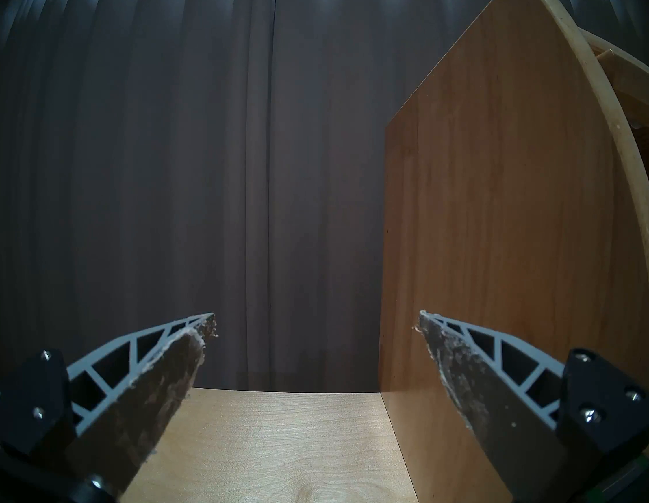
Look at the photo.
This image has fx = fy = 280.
Prompt: Depth estimate for the spot at pixel (233, 145), please.
Response: 35.1 inches

Prompt: From where the camera stands, is the spot at pixel (215, 231) or the spot at pixel (497, 263) closer?
Response: the spot at pixel (497, 263)

Prompt: Distance from camera to the spot at pixel (330, 124): does it exceed 16 inches?
Response: yes

Prompt: what's the real distance the spot at pixel (360, 174) to the spot at pixel (233, 145)
Response: 17.1 inches

Prompt: How far is the spot at pixel (55, 343) from me, looking through this camera?
Response: 36.4 inches

Prompt: What's the depth of the spot at pixel (360, 174) in this frame?
Response: 36.8 inches

Prompt: How far is the spot at pixel (92, 217) from where the picture was taken?
Response: 35.1 inches

